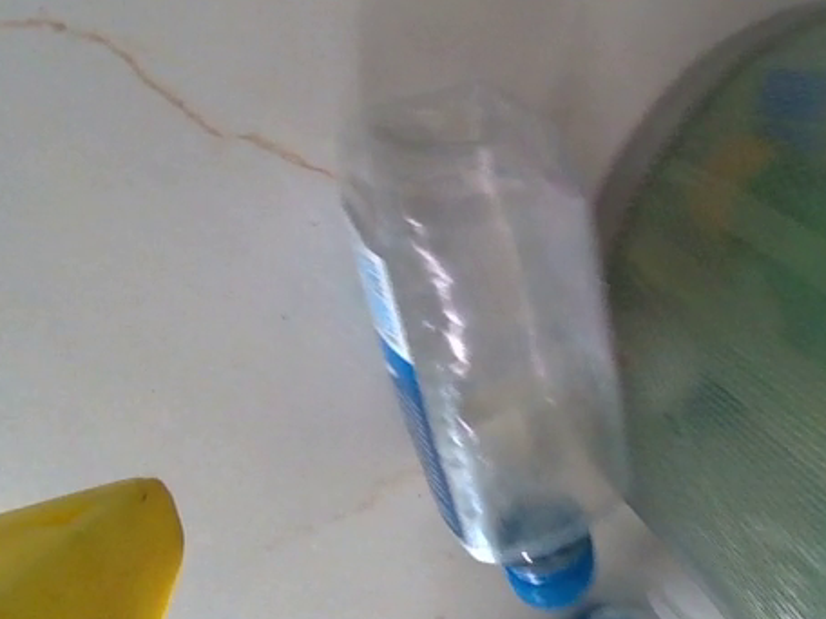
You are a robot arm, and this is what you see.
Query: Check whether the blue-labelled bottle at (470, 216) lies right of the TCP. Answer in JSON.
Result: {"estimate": false}
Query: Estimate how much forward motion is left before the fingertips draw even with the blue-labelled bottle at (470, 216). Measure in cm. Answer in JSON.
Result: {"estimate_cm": 7.0}
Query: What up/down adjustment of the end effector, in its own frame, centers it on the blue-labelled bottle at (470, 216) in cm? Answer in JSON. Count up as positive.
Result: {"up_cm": 1.2}
